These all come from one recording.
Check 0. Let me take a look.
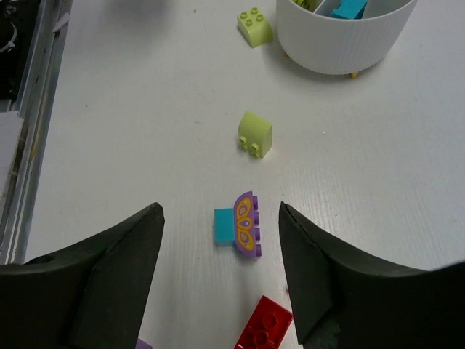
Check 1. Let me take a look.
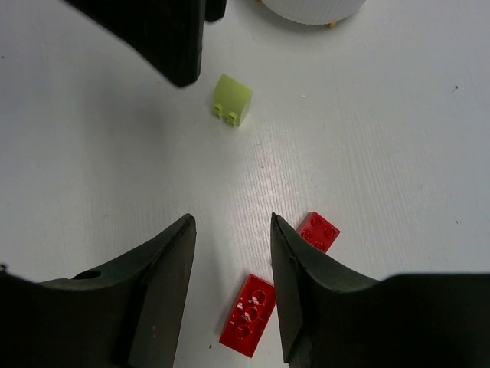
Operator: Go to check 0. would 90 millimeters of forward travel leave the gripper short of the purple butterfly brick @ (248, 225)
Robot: Nope
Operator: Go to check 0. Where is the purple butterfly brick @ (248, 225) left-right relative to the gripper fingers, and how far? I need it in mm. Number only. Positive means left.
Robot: -21
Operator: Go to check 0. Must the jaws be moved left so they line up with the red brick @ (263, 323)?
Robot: Nope
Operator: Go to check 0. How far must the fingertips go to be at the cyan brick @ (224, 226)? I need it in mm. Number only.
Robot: 125
